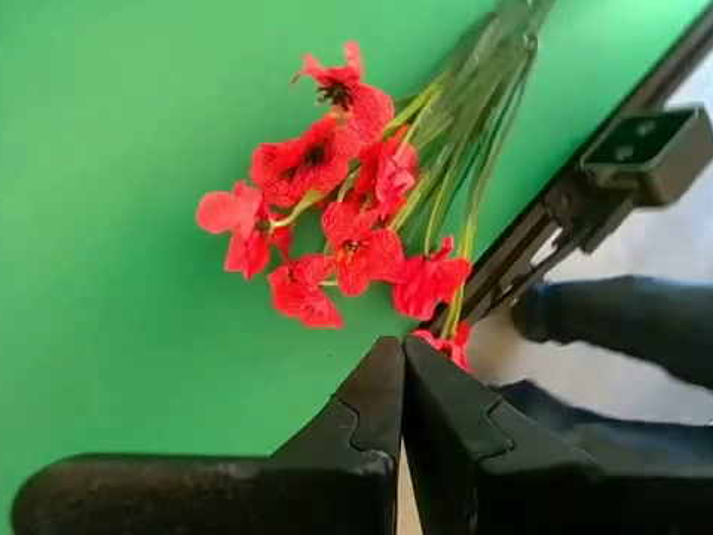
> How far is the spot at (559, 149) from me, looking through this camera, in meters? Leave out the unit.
0.278
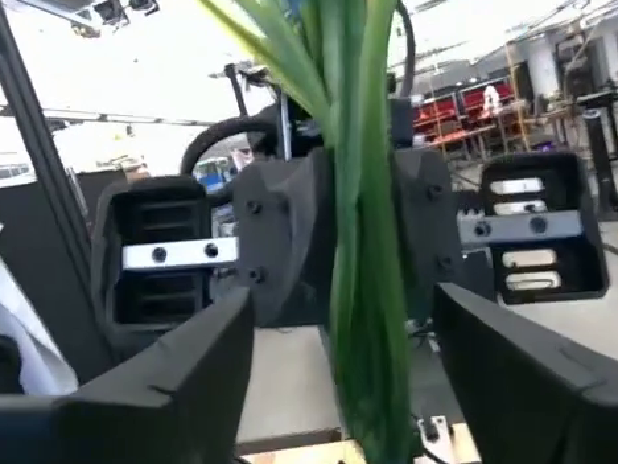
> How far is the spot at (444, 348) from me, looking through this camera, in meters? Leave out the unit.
0.098
